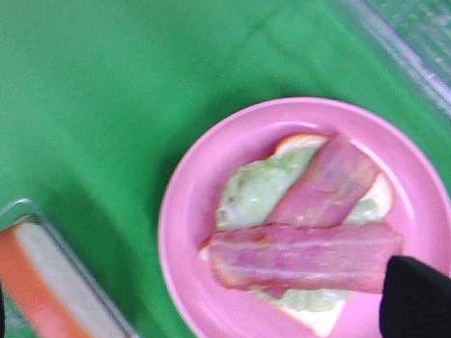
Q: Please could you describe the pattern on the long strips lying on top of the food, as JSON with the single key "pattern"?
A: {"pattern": "streaky"}
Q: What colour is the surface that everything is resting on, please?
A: Green
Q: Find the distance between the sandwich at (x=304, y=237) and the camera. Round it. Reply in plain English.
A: Looks like 34 cm.
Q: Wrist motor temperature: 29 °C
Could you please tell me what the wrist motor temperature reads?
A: 29 °C
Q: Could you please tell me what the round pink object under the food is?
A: It is a plate.
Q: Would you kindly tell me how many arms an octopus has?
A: An octopus has eight arms.
